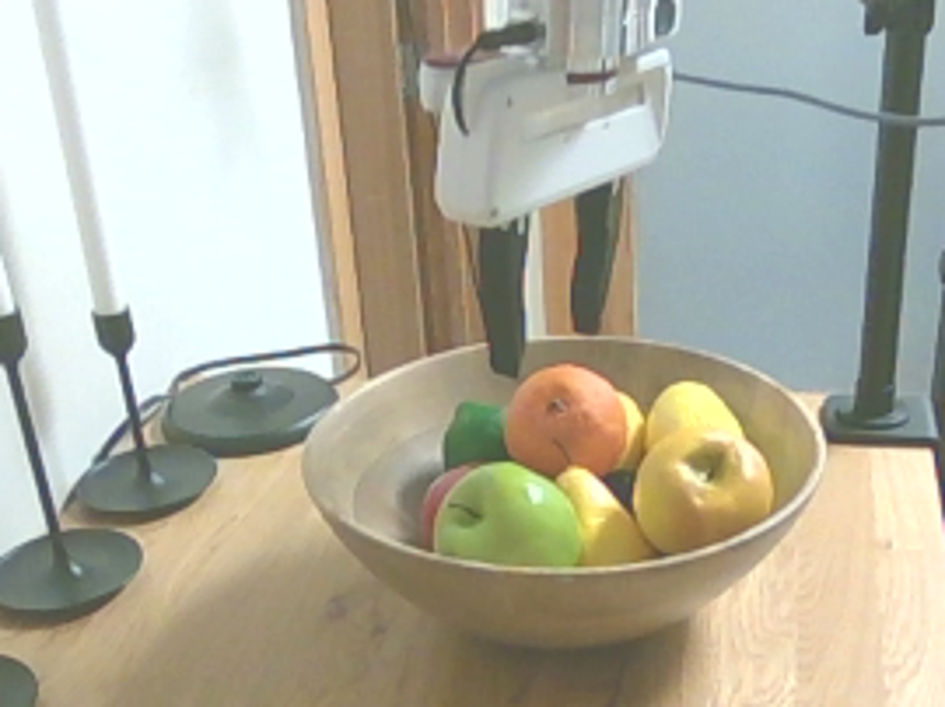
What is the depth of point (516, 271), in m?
0.760
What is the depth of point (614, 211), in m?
0.837
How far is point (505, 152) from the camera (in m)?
0.705
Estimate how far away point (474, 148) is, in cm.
69.6
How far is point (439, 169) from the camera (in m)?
0.712
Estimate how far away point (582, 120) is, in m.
0.761
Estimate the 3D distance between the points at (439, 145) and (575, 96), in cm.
9.4
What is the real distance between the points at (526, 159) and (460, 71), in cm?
6.4
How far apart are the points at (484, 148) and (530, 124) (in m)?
0.042
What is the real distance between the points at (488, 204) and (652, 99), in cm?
17.7
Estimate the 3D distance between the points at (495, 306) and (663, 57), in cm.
17.9
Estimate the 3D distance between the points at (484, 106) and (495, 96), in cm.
0.7
